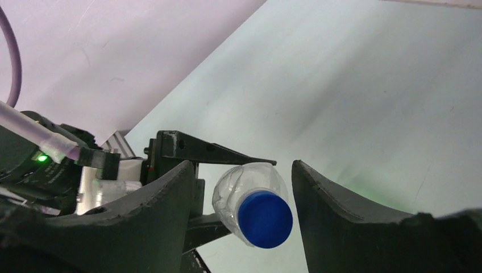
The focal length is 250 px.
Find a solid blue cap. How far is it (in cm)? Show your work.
Pixel: (265, 216)
Opposite edges: (245, 199), (285, 240)
Size in pixels = sqrt((285 - 245)^2 + (240 - 199)^2) = 57 px
True size: about 3.0 cm
Depth = focal length * true size / size in pixels = 250 * 3.0 / 57 = 13.2 cm
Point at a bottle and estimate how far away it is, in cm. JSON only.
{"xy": [250, 196], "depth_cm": 13.3}
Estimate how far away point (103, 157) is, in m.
0.14
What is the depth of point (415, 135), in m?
0.40
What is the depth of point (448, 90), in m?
0.41
